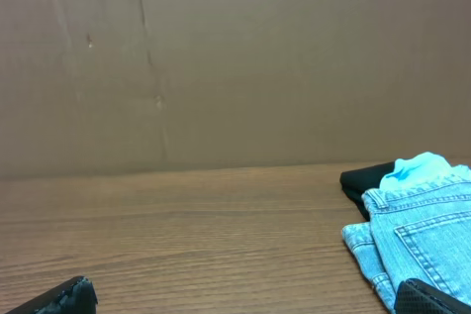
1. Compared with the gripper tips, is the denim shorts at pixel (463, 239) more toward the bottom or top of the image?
top
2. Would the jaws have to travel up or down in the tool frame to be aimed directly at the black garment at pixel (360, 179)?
down
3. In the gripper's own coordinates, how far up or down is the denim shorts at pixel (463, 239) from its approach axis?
11.9 cm down
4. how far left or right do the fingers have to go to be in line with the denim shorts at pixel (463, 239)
21.9 cm right
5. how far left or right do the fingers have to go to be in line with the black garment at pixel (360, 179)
17.7 cm right
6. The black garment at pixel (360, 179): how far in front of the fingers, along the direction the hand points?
37.8 cm
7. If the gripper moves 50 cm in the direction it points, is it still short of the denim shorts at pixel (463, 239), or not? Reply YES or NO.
NO
